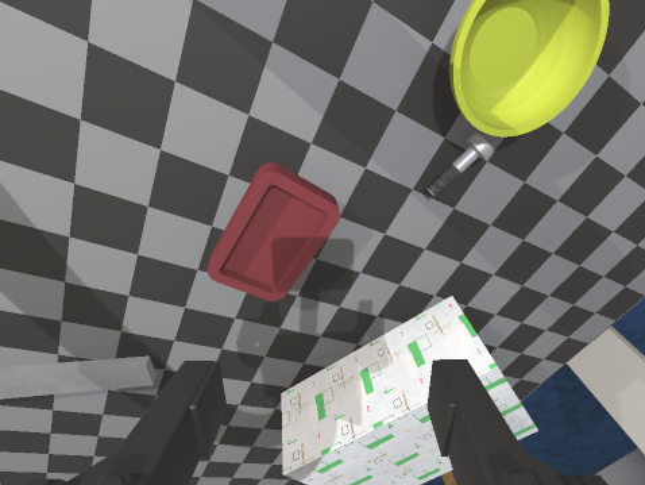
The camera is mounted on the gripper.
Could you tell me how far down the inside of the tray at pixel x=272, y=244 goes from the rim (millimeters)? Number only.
9
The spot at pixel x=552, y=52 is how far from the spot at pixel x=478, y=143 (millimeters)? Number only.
67
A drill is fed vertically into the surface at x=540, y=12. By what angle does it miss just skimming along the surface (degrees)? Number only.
52
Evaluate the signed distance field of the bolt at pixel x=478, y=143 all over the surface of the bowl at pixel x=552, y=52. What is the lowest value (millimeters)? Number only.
10
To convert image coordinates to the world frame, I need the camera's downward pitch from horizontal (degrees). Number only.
57
